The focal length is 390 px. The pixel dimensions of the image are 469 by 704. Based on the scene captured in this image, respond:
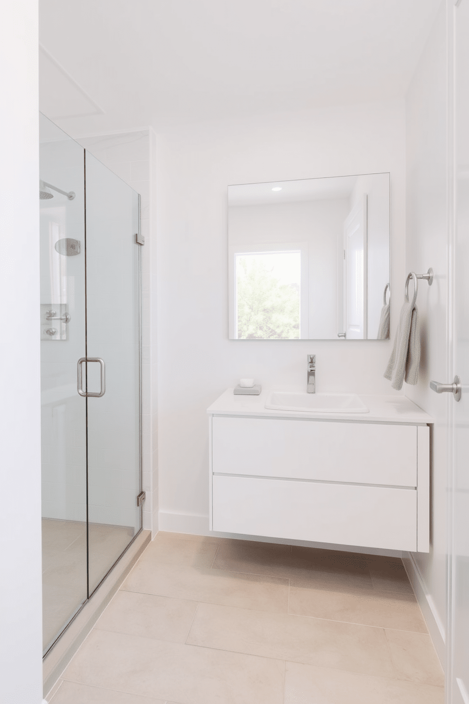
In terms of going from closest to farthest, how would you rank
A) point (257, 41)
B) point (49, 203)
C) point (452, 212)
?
point (452, 212)
point (49, 203)
point (257, 41)

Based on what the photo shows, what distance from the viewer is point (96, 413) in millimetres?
1793

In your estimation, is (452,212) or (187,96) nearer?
(452,212)

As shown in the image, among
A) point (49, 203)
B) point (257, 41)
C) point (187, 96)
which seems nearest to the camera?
point (49, 203)

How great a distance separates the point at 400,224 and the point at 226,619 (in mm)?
2066

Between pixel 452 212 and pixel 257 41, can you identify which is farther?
pixel 257 41

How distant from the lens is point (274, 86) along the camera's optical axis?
6.37 ft

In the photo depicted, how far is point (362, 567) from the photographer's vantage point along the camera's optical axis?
2027 millimetres

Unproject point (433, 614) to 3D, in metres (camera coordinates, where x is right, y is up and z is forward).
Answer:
(0.78, -1.02, 1.53)

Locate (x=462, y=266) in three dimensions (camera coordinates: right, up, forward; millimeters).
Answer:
(627, 235, 1081)

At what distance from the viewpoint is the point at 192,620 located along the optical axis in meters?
1.64

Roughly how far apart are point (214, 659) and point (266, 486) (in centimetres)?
67

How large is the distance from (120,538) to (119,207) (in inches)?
66.6

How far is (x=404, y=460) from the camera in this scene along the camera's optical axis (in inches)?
65.7

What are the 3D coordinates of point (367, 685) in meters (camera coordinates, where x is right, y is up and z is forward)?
(0.45, -1.14, 1.34)

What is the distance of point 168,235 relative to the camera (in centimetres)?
235

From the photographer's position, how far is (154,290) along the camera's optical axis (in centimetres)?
231

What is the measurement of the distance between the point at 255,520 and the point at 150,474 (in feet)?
2.44

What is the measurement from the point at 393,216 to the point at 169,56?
1.32m

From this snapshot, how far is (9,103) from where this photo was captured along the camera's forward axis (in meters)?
0.81

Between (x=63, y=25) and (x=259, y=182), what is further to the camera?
(x=259, y=182)

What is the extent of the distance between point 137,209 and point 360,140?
4.19ft

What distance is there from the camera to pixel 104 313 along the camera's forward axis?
1862 mm
